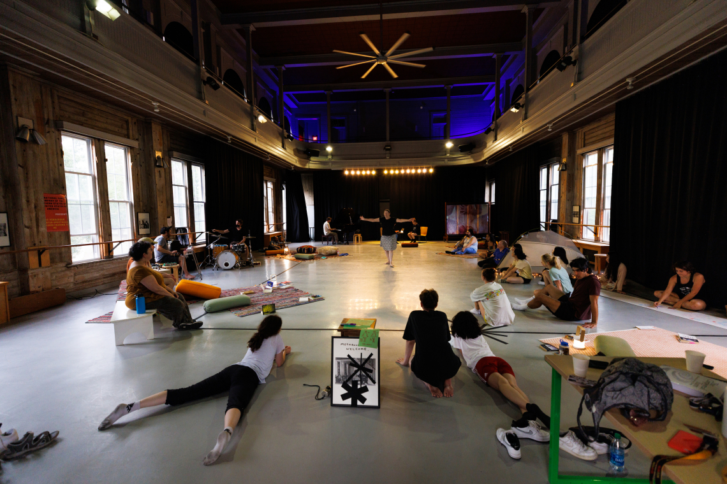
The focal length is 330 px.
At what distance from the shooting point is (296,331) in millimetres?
4223

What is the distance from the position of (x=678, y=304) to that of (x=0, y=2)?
32.0 feet

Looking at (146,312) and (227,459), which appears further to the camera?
(146,312)

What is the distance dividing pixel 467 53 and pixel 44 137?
1230 centimetres

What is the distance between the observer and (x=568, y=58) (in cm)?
705

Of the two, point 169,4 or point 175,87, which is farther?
point 169,4

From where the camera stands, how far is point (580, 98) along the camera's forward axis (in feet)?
22.4

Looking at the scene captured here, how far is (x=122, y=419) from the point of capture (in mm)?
2443

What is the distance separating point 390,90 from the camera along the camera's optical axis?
1619 centimetres

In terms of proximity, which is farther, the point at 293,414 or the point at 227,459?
the point at 293,414

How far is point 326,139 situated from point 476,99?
8.36 metres

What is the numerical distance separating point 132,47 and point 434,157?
12.7 meters

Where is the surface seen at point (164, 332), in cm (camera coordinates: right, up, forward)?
(-258, -117, 434)

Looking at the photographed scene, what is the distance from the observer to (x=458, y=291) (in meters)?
6.18

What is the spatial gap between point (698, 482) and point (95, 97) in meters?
9.20

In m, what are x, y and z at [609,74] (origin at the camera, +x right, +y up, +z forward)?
(4.33, 2.96, 5.89)

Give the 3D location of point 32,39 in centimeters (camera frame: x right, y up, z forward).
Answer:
(-419, 256, 423)

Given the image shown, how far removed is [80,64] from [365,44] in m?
9.31

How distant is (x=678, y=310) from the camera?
197 inches

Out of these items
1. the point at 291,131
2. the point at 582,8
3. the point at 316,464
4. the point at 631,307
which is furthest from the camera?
the point at 291,131

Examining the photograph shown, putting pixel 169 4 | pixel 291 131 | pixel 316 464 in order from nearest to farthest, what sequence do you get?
pixel 316 464
pixel 169 4
pixel 291 131

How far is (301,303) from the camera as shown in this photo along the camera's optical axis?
220 inches

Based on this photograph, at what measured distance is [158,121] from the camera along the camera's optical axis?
27.2 feet
